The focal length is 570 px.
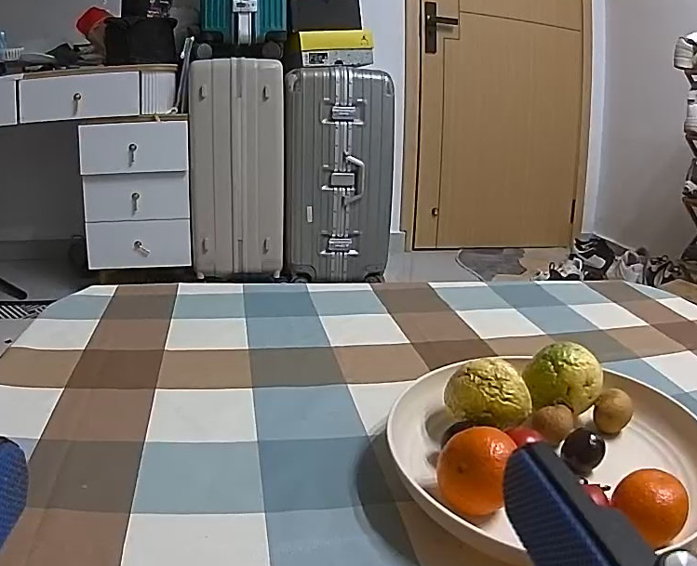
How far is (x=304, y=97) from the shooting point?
170.2cm

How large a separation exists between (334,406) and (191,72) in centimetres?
150.9

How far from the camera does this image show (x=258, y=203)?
5.807 feet

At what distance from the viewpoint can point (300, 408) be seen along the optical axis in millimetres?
359

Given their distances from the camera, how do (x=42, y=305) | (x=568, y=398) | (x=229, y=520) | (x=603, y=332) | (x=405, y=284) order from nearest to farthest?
(x=229, y=520)
(x=568, y=398)
(x=603, y=332)
(x=405, y=284)
(x=42, y=305)

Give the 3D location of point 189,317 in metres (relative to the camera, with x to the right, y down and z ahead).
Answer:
(-0.139, 0.030, 0.490)

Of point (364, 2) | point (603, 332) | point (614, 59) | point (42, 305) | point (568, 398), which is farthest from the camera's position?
point (614, 59)

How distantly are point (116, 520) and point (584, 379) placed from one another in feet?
0.893

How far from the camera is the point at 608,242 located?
2.399 meters

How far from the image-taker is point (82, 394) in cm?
34.7

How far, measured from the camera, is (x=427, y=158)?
93.78 inches

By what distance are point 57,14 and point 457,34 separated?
1625mm

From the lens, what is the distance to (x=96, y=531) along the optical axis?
0.229 meters

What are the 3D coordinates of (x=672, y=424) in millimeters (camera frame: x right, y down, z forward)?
(208, 88, 313)

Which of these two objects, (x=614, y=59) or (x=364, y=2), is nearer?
(x=364, y=2)

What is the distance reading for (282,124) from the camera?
1720 millimetres

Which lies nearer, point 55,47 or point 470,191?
point 55,47

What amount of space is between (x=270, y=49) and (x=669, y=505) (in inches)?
69.20

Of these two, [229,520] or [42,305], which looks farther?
[42,305]

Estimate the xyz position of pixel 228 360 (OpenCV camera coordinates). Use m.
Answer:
(-0.088, 0.057, 0.416)

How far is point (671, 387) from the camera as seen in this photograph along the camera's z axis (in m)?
0.398

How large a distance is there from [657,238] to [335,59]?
4.993 feet

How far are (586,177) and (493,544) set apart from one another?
8.737 feet
